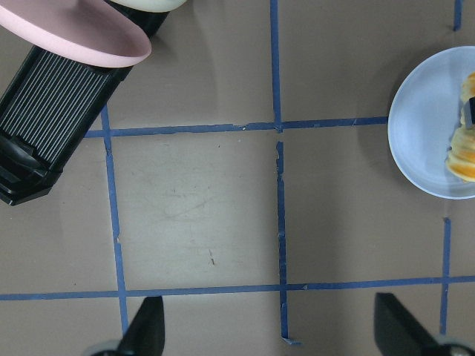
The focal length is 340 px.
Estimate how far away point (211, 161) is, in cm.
48.7
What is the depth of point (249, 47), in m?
0.464
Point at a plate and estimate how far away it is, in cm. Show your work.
Location: (424, 114)
Endpoints: (431, 56), (431, 193)
Size in the image = 193 - 56 = 137 px
True size ≈ 18.1 cm
Depth = focal length · true size / size in the image = 340 · 18.1 / 137 = 44.9 cm
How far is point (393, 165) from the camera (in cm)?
48.8
